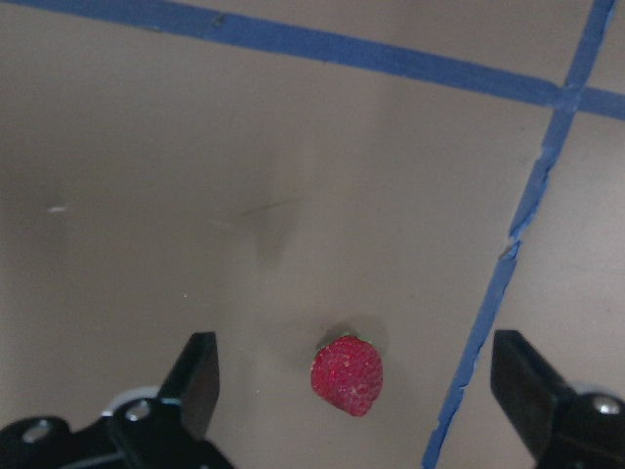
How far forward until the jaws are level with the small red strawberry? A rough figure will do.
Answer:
about 0.03 m
